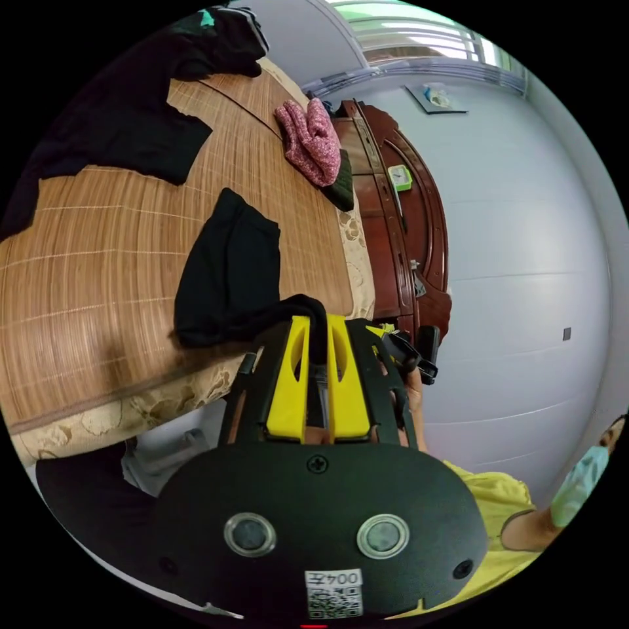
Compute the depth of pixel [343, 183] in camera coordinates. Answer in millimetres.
954 mm.
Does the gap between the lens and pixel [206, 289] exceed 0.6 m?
Nope.
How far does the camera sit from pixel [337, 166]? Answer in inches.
26.9 in.
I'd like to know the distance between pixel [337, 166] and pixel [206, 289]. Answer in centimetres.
82.4 cm.
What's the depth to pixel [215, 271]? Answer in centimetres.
31.4 cm.
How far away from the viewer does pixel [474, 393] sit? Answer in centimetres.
122.7 cm.
